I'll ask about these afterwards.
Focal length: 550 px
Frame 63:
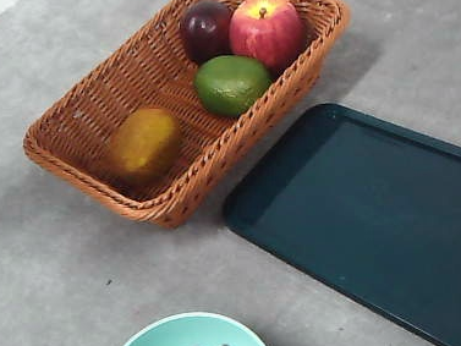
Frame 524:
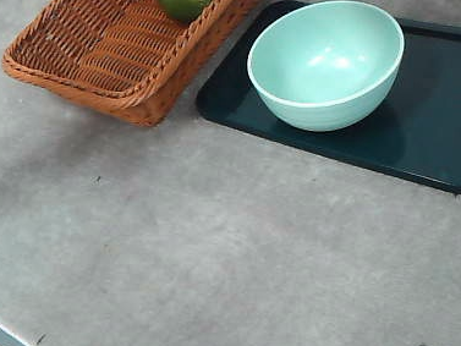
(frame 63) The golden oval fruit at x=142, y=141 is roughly 61 mm across.
